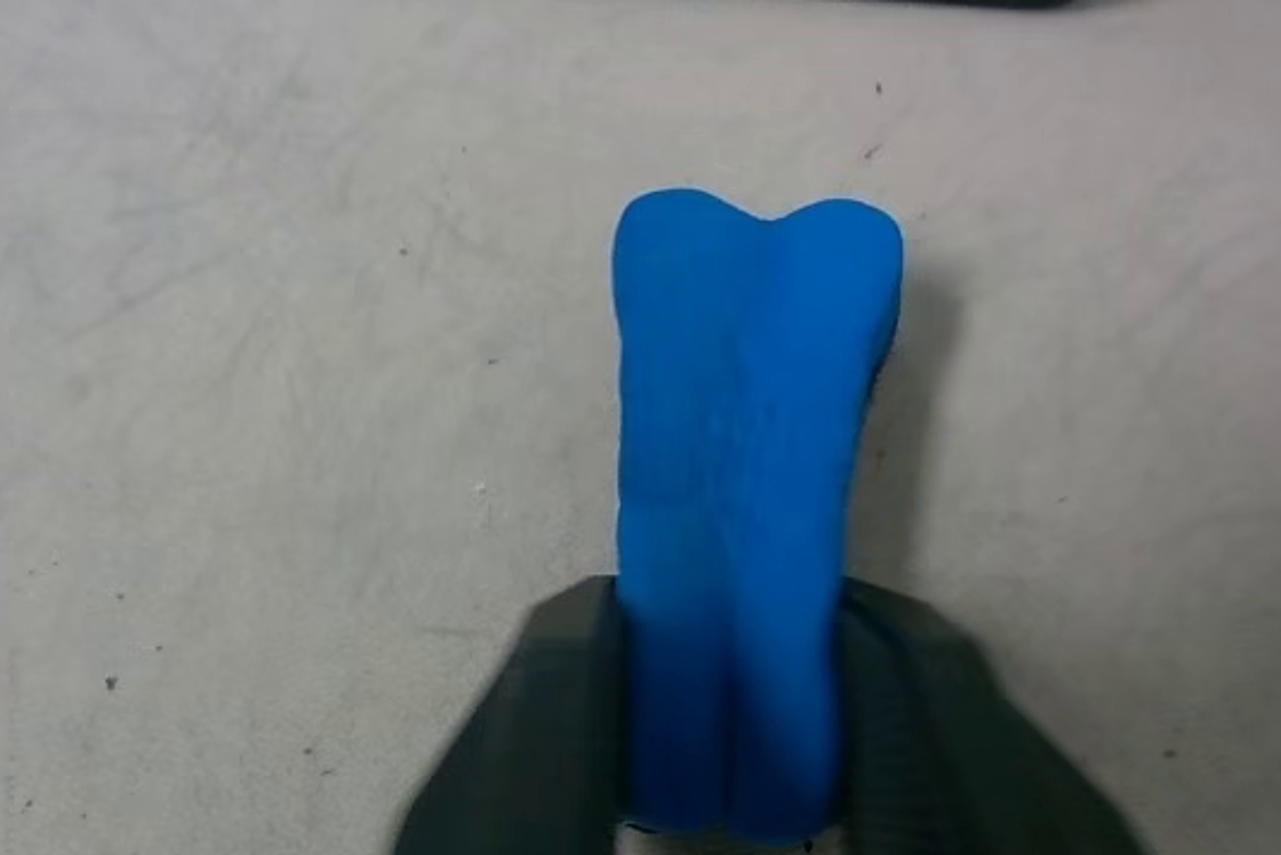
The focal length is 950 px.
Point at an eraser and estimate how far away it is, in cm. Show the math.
Position in the image: (748, 535)
Edges: (722, 824), (760, 220)
Size in the image = sqrt((760 - 722)^2 + (824 - 220)^2) = 605 px
True size ≈ 6.4 cm
Distance from the camera = focal length * true size / size in the image = 950 * 6.4 / 605 = 10.0 cm
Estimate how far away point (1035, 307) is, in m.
0.124
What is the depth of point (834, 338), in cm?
9.8
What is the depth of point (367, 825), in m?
0.107
